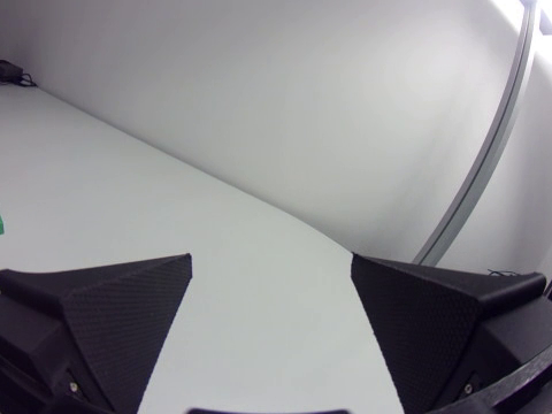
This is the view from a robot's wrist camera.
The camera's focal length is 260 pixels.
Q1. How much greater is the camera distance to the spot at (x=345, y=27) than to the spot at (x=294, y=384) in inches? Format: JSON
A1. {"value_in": 13.7}

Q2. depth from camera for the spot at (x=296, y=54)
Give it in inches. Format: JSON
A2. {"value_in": 26.0}

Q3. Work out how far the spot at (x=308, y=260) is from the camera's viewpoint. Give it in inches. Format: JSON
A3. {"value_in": 23.9}

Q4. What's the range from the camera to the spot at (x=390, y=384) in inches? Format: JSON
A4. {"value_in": 12.9}

